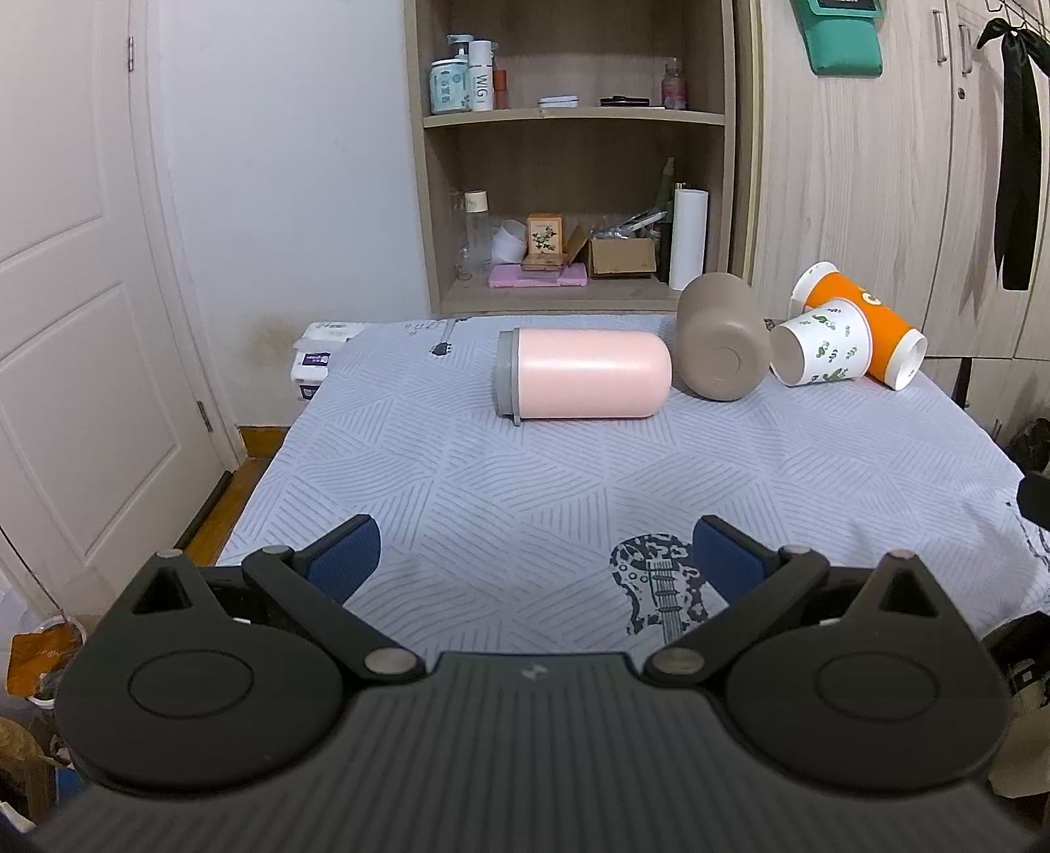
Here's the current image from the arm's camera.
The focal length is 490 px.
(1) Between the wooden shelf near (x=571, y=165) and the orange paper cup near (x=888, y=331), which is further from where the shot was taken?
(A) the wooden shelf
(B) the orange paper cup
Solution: (A) the wooden shelf
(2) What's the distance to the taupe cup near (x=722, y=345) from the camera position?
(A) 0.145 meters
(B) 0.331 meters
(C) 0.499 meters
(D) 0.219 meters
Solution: (B) 0.331 meters
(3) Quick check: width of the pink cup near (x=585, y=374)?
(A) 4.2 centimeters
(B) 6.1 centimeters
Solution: (B) 6.1 centimeters
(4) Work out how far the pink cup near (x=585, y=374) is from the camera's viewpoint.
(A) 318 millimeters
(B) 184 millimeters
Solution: (A) 318 millimeters
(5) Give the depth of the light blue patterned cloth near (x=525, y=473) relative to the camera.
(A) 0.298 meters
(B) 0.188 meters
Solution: (A) 0.298 meters
